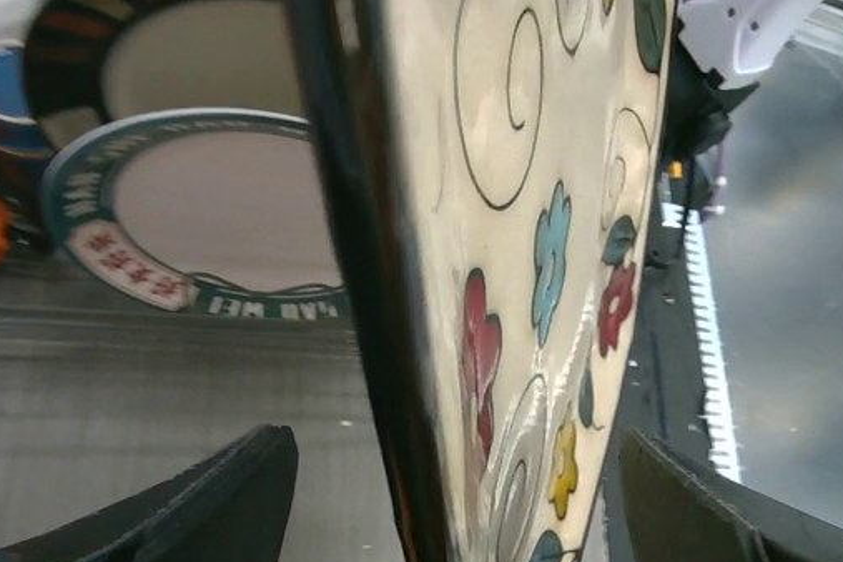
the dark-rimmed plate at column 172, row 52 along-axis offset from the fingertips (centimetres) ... 22
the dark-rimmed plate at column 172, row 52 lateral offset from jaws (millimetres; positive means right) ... -131
